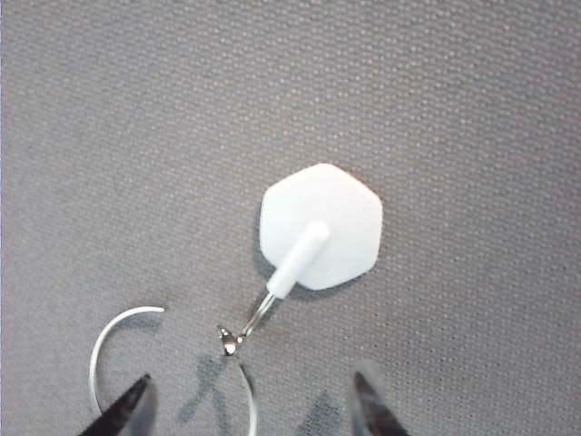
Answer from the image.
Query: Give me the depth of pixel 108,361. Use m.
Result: Around 0.119 m
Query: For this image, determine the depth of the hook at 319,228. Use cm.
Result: Around 9.7 cm
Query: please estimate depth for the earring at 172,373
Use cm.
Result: Around 11.6 cm
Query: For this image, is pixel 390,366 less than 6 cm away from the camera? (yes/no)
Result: No
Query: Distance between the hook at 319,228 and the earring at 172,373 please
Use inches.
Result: Around 2.4 in
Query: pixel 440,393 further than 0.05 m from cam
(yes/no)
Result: Yes
